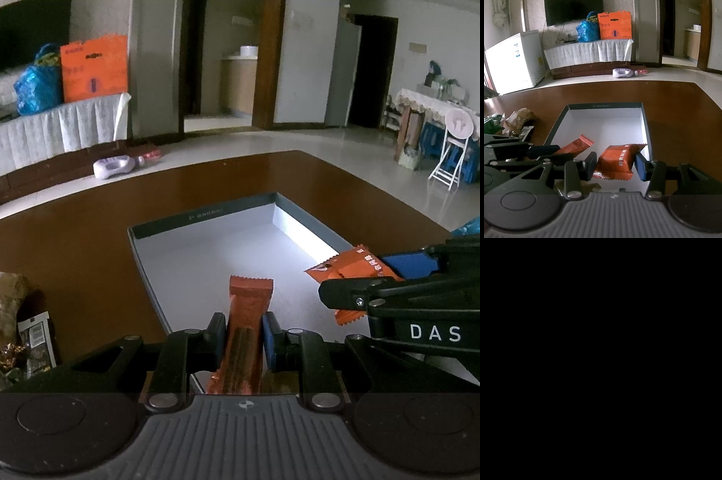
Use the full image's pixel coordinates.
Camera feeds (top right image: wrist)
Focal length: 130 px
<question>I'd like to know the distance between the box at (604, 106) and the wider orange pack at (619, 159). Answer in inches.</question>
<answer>7.2 inches</answer>
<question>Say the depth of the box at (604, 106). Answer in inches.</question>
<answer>11.4 inches</answer>
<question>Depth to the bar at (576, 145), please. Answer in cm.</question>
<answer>20.0 centimeters</answer>
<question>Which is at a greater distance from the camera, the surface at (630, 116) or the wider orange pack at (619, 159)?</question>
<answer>The surface at (630, 116)</answer>
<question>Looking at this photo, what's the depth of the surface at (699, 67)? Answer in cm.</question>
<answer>198.6 centimeters</answer>
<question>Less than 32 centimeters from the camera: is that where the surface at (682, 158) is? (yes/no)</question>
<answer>Yes</answer>
